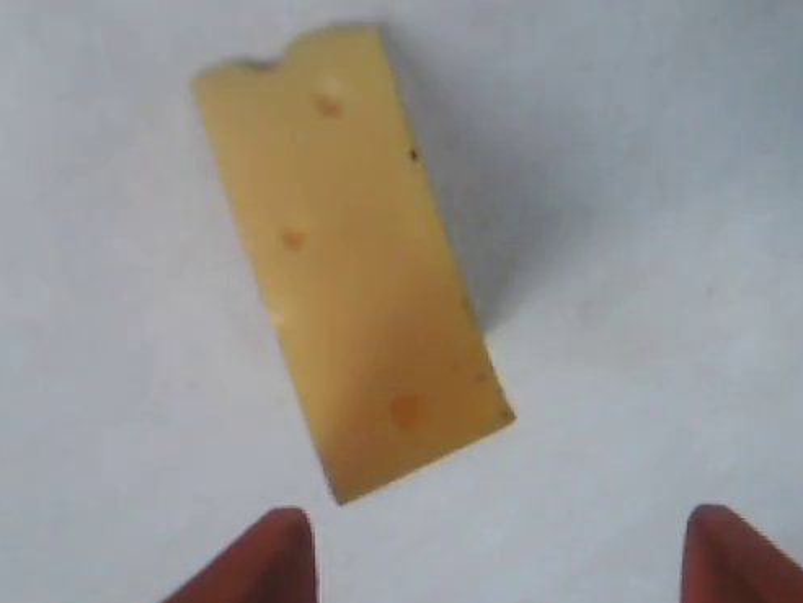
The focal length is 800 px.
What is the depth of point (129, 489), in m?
0.17
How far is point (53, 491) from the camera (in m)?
0.17
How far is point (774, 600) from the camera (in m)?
0.09
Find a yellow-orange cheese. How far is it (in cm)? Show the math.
Position in the image: (348, 260)
Opposite edges: (282, 56), (426, 464)
Apparent size = √((426 − 282)² + (464 − 56)²) = 433 px
Real size ≈ 6.9 cm
Depth = focal length × real size ÷ apparent size = 800 × 6.9 ÷ 433 = 12.7 cm
